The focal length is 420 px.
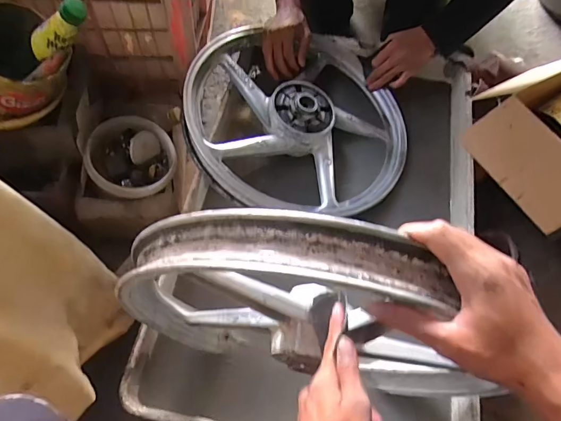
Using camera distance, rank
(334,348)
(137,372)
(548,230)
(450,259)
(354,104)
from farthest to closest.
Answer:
1. (354,104)
2. (548,230)
3. (137,372)
4. (334,348)
5. (450,259)

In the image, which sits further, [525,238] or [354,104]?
[354,104]

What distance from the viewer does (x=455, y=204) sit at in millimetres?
759

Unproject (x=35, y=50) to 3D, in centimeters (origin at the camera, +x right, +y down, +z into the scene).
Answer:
(-35.0, -22.9, 60.0)

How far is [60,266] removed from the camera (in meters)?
0.601

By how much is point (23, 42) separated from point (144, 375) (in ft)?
1.739

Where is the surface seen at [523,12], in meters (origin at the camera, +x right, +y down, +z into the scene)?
(0.633, -0.515, 1.093)

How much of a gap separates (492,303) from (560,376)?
5.9cm

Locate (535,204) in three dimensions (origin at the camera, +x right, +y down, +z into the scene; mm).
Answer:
(412, -9, 679)

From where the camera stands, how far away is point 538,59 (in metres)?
1.037

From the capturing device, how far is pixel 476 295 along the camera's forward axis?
28.4cm

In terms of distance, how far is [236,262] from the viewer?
1.048 feet

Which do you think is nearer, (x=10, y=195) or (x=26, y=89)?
(x=10, y=195)

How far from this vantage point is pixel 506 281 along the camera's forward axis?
0.939 ft

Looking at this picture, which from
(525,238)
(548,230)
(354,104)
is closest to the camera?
(548,230)

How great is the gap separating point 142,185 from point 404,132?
518 millimetres

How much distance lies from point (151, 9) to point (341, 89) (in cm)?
42.7

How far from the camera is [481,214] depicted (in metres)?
0.845

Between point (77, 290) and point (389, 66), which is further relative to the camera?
point (389, 66)

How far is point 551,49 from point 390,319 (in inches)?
42.10

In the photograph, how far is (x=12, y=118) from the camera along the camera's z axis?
0.645 m

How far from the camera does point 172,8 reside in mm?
744

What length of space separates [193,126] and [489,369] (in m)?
0.594
